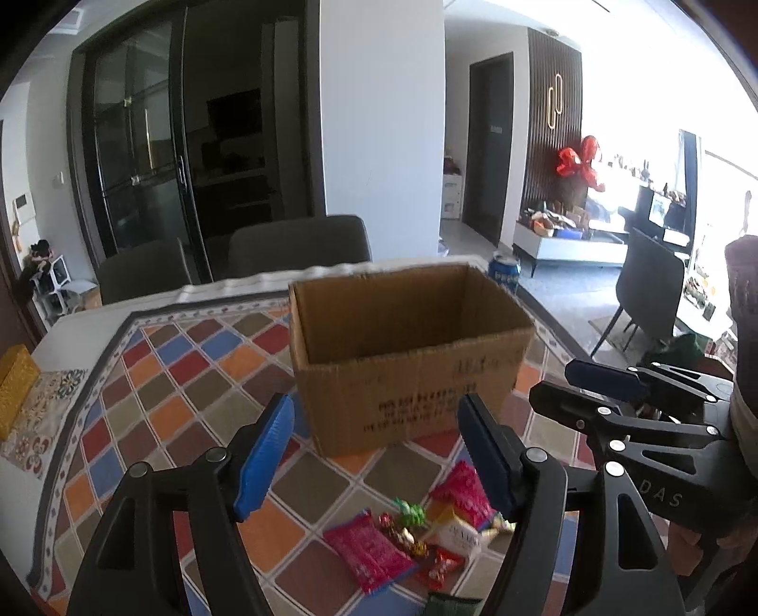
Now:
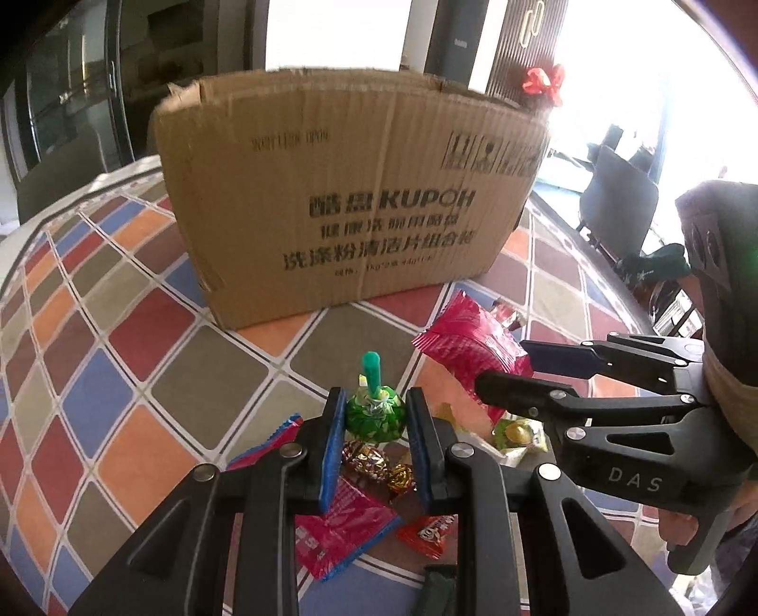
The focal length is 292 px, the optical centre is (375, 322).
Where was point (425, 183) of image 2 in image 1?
[443, 387]
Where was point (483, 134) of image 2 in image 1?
[478, 356]
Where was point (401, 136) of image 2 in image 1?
[427, 371]
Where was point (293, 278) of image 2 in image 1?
[367, 434]
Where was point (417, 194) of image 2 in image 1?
[439, 392]
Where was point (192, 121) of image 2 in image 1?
[318, 377]
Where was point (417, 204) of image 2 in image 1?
[440, 396]
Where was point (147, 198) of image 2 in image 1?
[241, 330]
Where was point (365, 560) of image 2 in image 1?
[395, 587]
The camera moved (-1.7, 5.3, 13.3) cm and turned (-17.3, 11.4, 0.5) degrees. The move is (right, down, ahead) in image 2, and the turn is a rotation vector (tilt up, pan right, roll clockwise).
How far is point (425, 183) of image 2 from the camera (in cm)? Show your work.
Same point in image 1: (443, 387)
Lens distortion: too large to triangulate
Estimated depth ≈ 14.4 cm
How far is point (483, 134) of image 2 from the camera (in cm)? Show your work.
Same point in image 1: (478, 356)
Lens distortion: too large to triangulate
Estimated depth ≈ 12.5 cm
